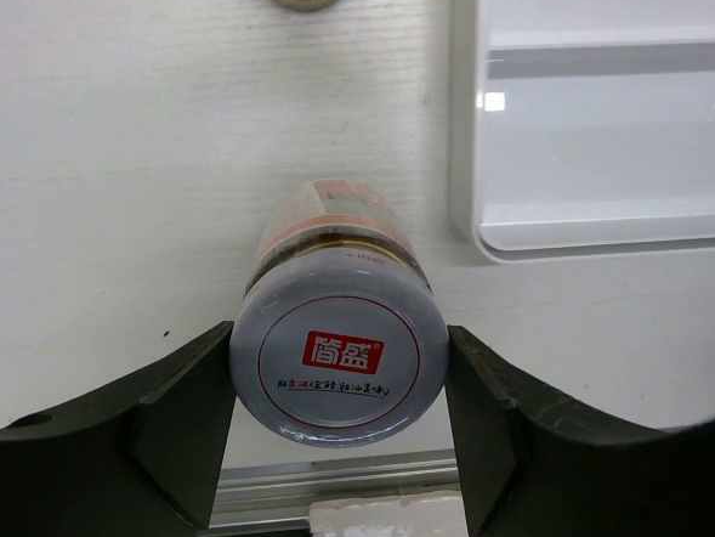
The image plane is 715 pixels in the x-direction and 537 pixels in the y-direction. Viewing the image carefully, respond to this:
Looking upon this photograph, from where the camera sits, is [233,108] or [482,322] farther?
[482,322]

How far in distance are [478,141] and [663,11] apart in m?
0.112

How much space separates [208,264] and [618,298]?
0.731ft

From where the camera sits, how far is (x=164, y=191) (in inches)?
8.97

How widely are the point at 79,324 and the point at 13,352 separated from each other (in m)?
0.040

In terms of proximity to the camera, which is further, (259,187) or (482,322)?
(482,322)

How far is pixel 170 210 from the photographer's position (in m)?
0.231

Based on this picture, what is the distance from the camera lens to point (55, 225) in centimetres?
22.9

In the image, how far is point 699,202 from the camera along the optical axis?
0.796 feet

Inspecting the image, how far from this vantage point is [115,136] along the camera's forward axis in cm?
21.9

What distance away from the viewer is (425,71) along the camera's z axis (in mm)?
219

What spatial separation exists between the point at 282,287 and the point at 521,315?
187mm

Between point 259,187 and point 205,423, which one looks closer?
point 205,423

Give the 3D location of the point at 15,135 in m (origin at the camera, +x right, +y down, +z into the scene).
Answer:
(-0.155, -0.060, 0.215)

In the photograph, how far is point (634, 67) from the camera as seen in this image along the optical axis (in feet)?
0.722

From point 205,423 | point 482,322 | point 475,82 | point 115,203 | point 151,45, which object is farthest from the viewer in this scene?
point 482,322

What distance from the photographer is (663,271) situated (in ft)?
0.853

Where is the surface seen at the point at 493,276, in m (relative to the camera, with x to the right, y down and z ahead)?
(0.073, 0.004, 0.254)

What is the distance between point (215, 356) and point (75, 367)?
18.1cm

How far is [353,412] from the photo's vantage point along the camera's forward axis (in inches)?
4.92

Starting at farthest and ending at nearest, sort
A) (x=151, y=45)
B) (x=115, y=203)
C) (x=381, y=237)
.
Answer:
(x=115, y=203), (x=151, y=45), (x=381, y=237)

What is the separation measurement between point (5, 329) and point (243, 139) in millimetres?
161

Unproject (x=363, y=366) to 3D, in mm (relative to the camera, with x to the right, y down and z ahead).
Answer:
(2, 25, 120)
